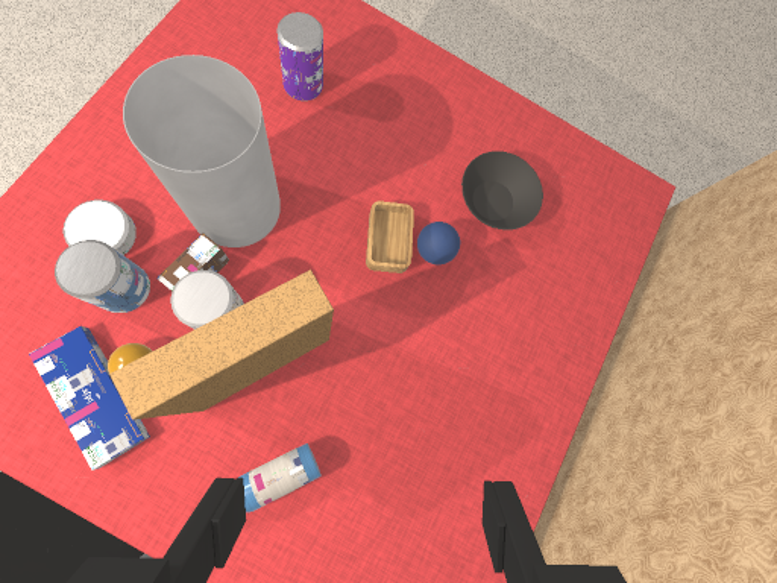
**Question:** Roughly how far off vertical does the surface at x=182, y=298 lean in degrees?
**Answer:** 89

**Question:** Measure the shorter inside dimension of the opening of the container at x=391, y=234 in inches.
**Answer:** 2.2

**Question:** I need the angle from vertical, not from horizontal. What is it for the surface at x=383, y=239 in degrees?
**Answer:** 90

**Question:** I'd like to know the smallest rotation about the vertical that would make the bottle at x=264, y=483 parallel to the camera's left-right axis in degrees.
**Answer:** 25

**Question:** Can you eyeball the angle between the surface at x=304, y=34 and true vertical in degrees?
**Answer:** 90

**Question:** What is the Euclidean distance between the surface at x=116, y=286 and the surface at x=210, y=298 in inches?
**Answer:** 4.6

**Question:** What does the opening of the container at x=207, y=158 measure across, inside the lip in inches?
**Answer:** 5.3

